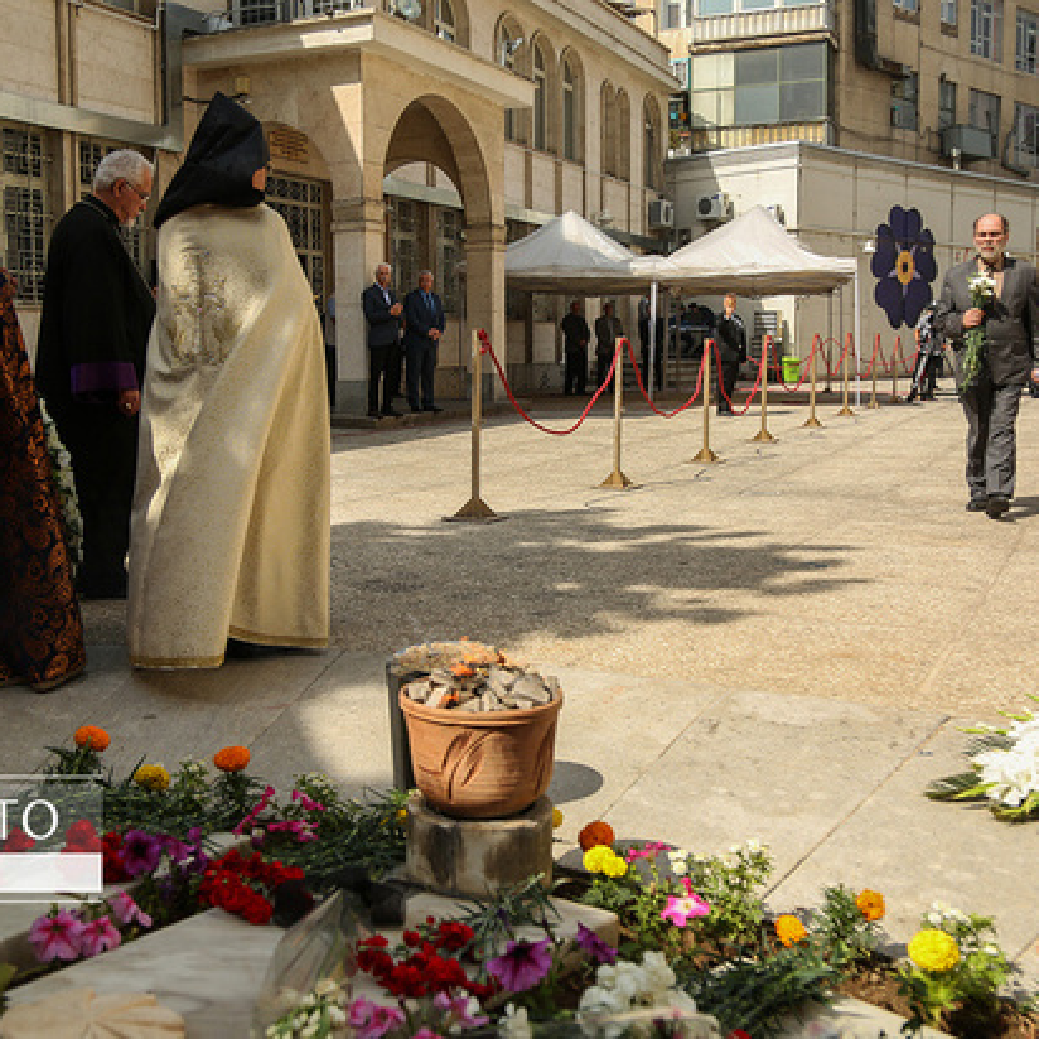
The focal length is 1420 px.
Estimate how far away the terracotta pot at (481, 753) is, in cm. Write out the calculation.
Endpoints: (399, 701), (563, 701)
Physical size ≈ 36.0 cm
Size in the image = 563 − 399 = 164 px
Depth = focal length × physical size / size in the image = 1420 × 36.0 / 164 = 311.7 cm
